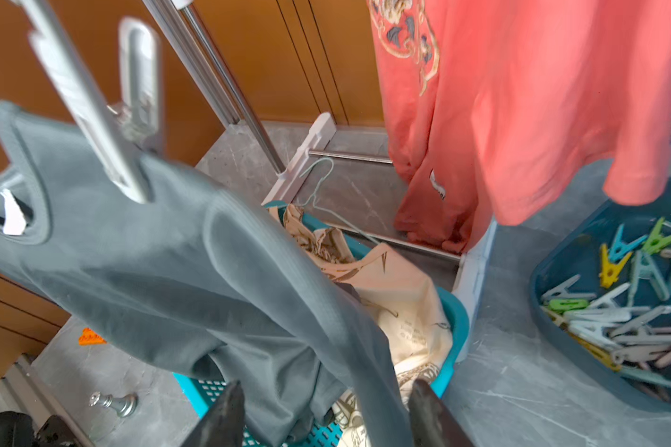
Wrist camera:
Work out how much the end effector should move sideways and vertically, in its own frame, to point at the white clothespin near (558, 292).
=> 28.5 cm to the right, then 16.7 cm down
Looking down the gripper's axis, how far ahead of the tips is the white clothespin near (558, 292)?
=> 25.3 cm
